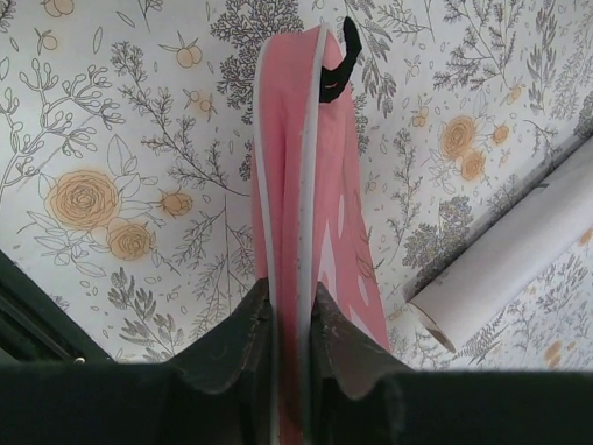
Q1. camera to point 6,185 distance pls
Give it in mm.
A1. About 249 mm.

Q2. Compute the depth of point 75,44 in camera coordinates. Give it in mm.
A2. About 235 mm.

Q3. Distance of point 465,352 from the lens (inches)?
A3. About 22.8 in.

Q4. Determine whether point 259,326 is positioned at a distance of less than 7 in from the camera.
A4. Yes.

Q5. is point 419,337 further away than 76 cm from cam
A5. No.

